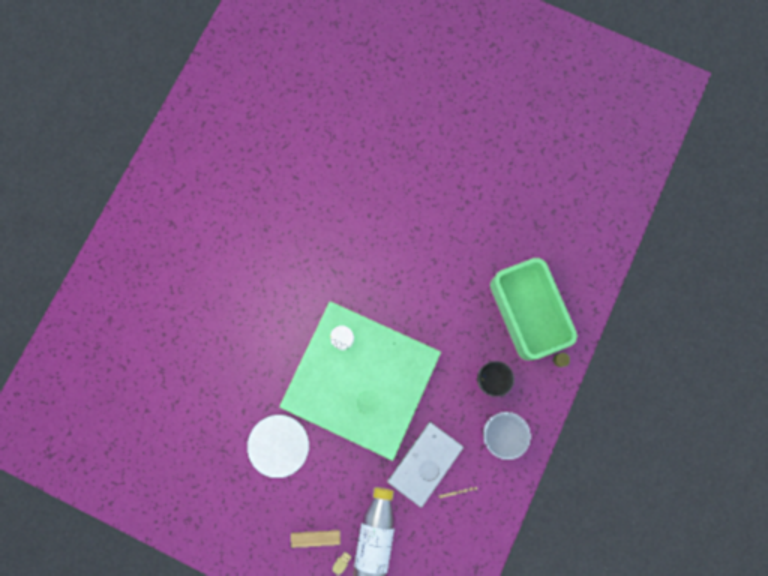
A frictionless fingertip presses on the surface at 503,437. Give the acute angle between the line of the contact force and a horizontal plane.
90 deg

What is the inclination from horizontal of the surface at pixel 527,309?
0 deg

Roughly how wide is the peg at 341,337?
3cm

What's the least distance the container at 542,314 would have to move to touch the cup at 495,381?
3cm

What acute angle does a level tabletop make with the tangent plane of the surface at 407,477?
1 deg

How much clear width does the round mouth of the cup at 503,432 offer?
7cm

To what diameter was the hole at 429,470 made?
3cm

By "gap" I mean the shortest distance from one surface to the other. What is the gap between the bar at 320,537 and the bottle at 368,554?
3cm

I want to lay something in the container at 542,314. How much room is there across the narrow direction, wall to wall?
8cm

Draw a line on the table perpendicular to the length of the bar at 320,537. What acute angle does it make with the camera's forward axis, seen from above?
3 deg

